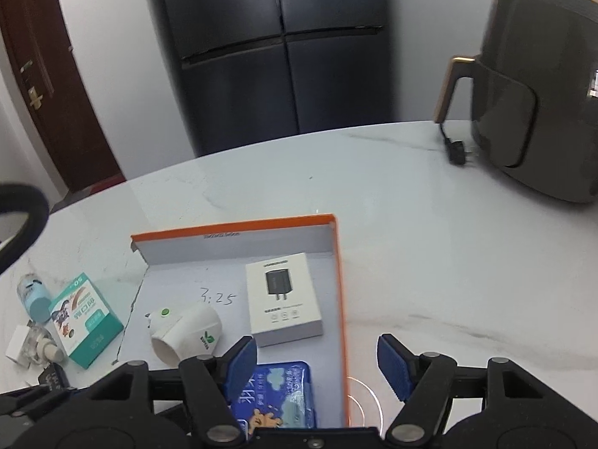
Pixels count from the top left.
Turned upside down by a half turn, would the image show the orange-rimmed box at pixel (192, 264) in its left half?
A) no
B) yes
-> A) no
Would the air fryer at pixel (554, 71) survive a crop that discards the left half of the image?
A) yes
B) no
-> A) yes
